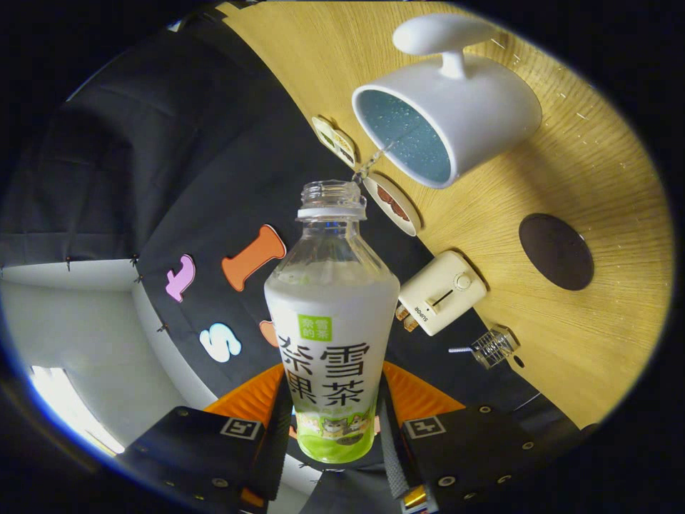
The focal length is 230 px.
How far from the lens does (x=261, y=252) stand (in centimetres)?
80.3

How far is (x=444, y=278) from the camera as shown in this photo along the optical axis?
0.365 metres

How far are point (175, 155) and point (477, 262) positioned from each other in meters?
1.289

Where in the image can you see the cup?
[447,118]

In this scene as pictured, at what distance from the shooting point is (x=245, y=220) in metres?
0.830

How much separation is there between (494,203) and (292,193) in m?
0.698

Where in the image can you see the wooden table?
[586, 171]

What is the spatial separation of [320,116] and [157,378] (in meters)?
2.644

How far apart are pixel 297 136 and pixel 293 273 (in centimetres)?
89.5

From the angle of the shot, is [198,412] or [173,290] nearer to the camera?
[198,412]

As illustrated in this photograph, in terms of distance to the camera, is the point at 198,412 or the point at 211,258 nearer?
the point at 198,412

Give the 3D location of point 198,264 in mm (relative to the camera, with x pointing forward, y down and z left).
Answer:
(900, 32, 637)

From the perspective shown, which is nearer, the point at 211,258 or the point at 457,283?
the point at 457,283

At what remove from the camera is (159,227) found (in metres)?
1.011

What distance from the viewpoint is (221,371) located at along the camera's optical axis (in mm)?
886

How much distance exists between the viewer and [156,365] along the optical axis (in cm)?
148.9

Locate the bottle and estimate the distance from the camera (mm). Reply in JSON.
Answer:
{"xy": [331, 321], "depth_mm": 80}

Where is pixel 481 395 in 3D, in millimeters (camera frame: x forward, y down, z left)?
(608, 584, -531)

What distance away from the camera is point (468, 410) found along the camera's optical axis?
0.064 meters

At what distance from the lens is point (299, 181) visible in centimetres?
77.7
